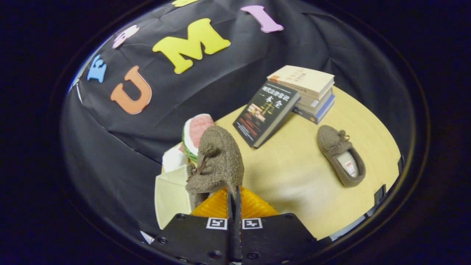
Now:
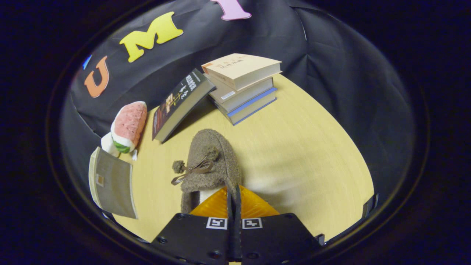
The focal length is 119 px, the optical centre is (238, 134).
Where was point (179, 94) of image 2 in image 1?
[270, 104]
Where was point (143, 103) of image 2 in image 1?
[208, 115]
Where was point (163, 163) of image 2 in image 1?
[270, 163]
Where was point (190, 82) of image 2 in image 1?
[275, 93]
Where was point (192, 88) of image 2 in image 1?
[285, 98]
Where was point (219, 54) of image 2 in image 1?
[269, 65]
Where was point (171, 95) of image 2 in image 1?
[253, 105]
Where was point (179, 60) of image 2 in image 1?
[233, 71]
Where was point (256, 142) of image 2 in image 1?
hidden
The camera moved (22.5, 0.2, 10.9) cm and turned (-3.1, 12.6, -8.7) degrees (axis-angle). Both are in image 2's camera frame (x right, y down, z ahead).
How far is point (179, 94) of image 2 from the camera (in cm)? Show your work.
Match in image 1: (270, 104)
Lens distortion: too large to triangulate
Depth ≈ 31.2 cm
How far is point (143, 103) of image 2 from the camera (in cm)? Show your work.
Match in image 1: (208, 115)
Lens distortion: too large to triangulate
Depth ≈ 44.4 cm
